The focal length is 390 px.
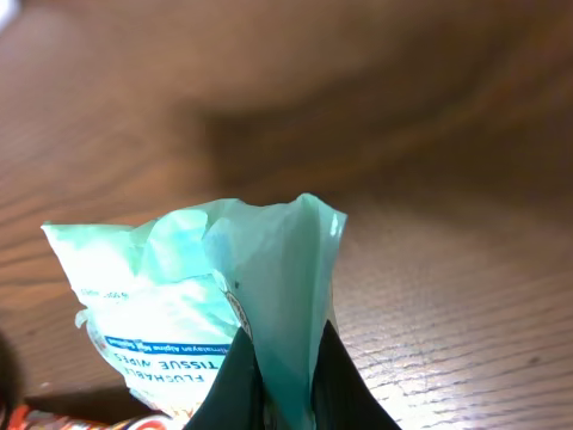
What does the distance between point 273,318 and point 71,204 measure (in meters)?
0.225

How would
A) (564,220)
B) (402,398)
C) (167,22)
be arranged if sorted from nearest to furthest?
(564,220)
(402,398)
(167,22)

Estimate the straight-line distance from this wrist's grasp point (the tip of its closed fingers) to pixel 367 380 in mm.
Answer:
112

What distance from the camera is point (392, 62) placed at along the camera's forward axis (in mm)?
185

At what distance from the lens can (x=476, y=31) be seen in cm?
17.4

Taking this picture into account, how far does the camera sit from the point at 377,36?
0.187m

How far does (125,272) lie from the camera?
11.1 cm

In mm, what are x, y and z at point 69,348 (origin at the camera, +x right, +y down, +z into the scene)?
(-139, 86, 245)

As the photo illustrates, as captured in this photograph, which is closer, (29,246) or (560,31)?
(560,31)

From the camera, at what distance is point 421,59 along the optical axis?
0.181 meters

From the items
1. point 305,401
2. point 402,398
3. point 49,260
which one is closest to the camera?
point 305,401

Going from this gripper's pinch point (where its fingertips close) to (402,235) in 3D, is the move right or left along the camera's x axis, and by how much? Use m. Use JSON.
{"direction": "right", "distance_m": 0.057}

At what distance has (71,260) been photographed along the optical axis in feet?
0.379

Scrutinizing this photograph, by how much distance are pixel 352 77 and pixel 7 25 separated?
0.812ft

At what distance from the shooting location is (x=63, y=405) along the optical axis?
0.247 m

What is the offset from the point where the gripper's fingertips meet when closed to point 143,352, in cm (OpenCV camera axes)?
(-3.8, 0.5, 1.4)

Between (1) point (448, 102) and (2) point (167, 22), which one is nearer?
(1) point (448, 102)

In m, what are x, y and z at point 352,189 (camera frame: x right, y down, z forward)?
(0.032, -0.013, 0.191)

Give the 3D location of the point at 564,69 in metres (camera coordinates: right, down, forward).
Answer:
(0.117, -0.061, 0.164)

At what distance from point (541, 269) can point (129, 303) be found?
0.164 metres

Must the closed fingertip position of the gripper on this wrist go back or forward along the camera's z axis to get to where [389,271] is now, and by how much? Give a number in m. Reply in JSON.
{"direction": "forward", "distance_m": 0.090}

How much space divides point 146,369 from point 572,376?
6.68 inches

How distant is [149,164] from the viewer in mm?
226

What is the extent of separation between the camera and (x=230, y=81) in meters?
0.211

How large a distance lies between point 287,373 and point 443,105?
15.2 centimetres
